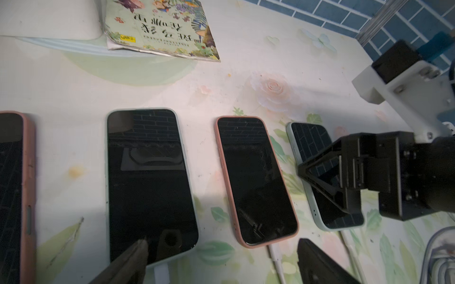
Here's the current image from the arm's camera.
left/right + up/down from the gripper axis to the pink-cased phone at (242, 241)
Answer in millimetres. Right: 20 mm, then down: 54 mm
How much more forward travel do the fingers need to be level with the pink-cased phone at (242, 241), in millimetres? 38 mm
